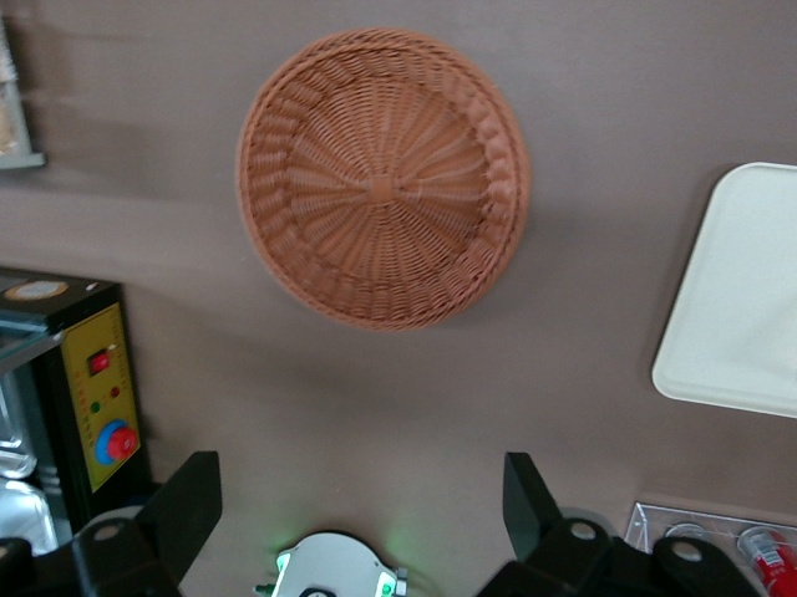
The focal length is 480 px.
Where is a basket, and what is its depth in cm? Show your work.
Pixel: (382, 175)
Edge pixels: (369, 327), (396, 29)
Apparent span = √((396 - 369)² + (327 - 29)²) = 299 px
Real span ≈ 28.9 cm
Distance from the camera = focal length · real span / apparent span = 480 · 28.9 / 299 = 46.4 cm
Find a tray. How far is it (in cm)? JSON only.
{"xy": [740, 306], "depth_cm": 51.2}
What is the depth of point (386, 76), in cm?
46.8
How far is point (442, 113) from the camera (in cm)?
48.0
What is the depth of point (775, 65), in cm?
43.2
